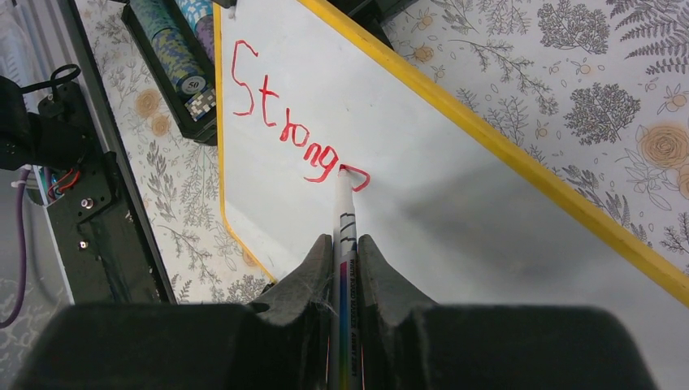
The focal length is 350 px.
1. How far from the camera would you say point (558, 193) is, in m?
0.118 meters
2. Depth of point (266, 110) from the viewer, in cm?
21.5 centimeters
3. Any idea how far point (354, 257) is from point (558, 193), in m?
0.075 meters
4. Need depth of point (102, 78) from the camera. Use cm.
49.0 centimeters
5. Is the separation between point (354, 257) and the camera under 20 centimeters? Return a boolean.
True
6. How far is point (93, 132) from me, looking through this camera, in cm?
47.4 centimeters
